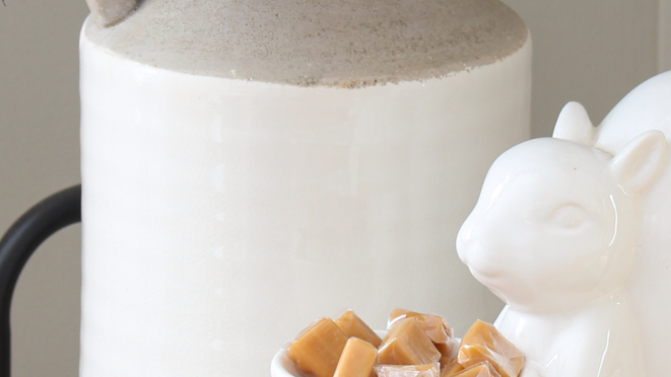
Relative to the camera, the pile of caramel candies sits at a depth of 38.1 in.
